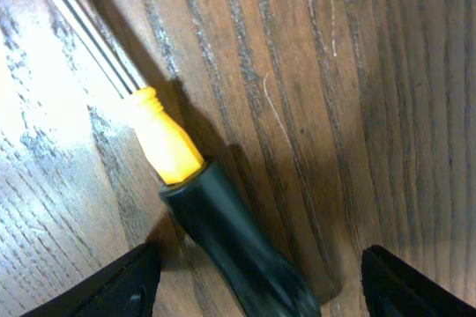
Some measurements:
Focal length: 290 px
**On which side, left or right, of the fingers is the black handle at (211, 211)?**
Left, judging by the image.

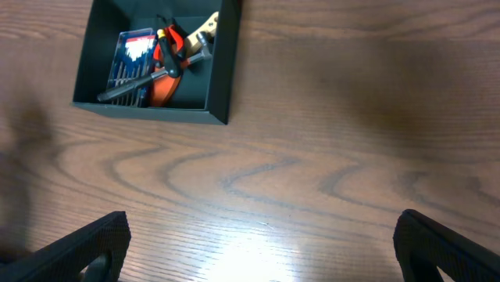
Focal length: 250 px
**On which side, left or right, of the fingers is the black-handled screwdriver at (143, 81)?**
Left, judging by the image.

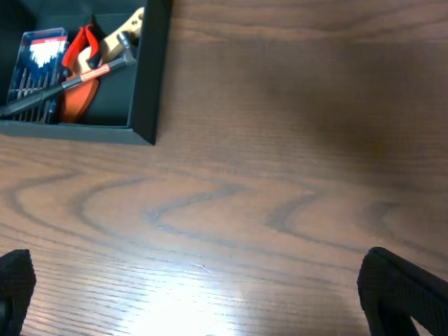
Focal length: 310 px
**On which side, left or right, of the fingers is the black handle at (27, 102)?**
Left, judging by the image.

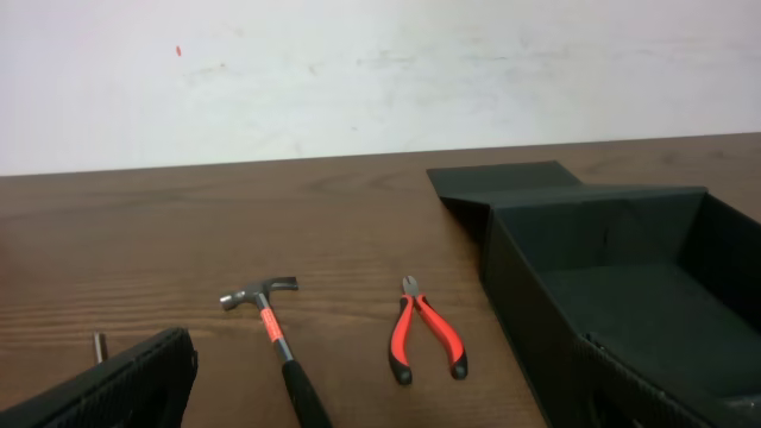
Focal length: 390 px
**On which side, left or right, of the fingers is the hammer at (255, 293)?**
Left, judging by the image.

